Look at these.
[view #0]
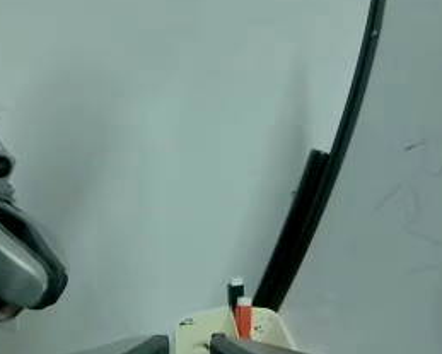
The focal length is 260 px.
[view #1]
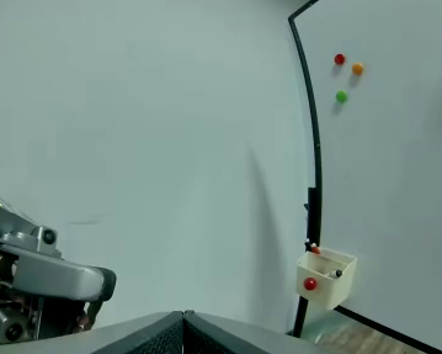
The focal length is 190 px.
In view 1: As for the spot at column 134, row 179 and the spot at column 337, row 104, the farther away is the spot at column 134, row 179.
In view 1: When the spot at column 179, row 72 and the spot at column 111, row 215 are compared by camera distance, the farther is the spot at column 179, row 72.
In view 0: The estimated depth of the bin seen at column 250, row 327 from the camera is 210 millimetres.
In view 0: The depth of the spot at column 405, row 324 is 112 millimetres.
